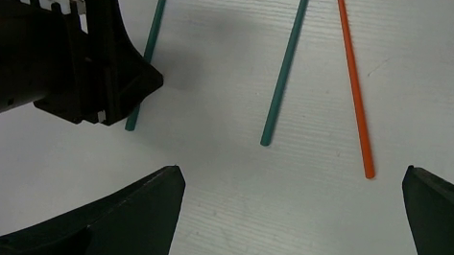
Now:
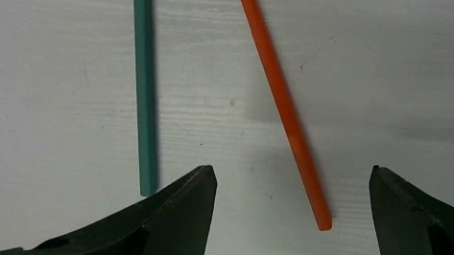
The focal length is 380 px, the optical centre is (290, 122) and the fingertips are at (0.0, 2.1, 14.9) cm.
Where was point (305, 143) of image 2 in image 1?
[365, 120]
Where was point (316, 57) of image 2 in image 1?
[377, 70]
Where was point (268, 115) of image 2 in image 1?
[346, 101]
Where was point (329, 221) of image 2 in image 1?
[374, 173]
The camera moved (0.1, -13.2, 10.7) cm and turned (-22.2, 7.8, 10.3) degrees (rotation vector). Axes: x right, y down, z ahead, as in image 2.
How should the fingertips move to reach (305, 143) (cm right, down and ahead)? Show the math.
In image 1: (365, 120)
Lens distortion: small
Without the rotation = (365, 120) rotated by (22.2, -7.8, -10.3) degrees = (300, -43)
Parallax in y = -43 - 143 = -186 px
Pixels from centre = -43 - 122 = -165 px
Depth = (focal length × move down - pixels from centre × move ahead) / parallax = (380 × (-13.2) - (-165) × 10.7) / (-186) = (-5016 - (-1765.5)) / (-186) = -3250.5 / (-186) = 17.5 cm
Right of the camera = (x - centre x) × depth / focal length = (305 - 290) × 17.5 / 380 = 0.7 cm
Down from the camera = (y - centre y) × depth / focal length = (143 - 122) × 17.5 / 380 = 1.0 cm
Offset = (right, down, depth) - fingertips = (0.7, 1.0, 17.5) - (0.0, 2.1, 14.9) = (0.7, -1.1, 2.6) cm
Between the fingers? no
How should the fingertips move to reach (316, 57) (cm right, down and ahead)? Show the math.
In image 1: (377, 70)
Lens distortion: small
Without the rotation = (377, 70) rotated by (22.2, -7.8, -10.3) degrees = (306, -106)
Parallax in y = -106 - 57 = -163 px
Pixels from centre = -106 - 122 = -228 px
Depth = (focal length × move down - pixels from centre × move ahead) / parallax = (380 × (-13.2) - (-228) × 10.7) / (-163) = (-5016 - (-2439.6)) / (-163) = -2576.4 / (-163) = 15.8 cm
Right of the camera = (x - centre x) × depth / focal length = (316 - 290) × 15.8 / 380 = 1.1 cm
Down from the camera = (y - centre y) × depth / focal length = (57 - 122) × 15.8 / 380 = -2.7 cm
Offset = (right, down, depth) - fingertips = (1.1, -2.7, 15.8) - (0.0, 2.1, 14.9) = (1.1, -4.8, 0.9) cm
Between the fingers? no
